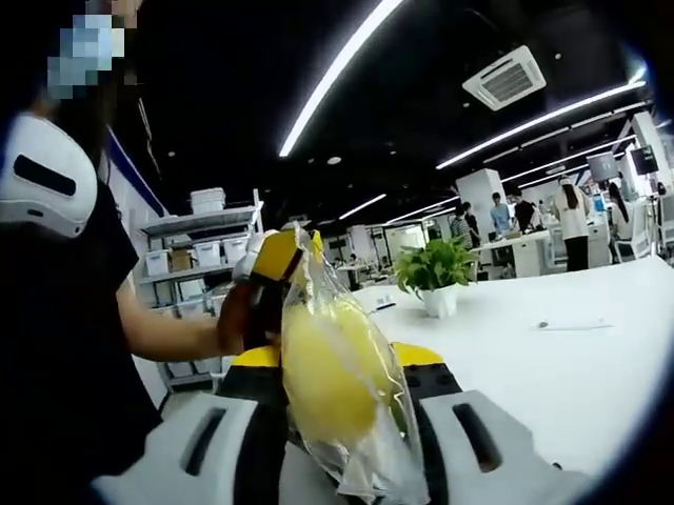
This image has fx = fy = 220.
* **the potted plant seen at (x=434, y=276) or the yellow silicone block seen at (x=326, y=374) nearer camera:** the yellow silicone block
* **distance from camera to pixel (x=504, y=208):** 3.45 m
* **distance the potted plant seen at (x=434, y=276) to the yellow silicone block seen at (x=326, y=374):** 0.81 m
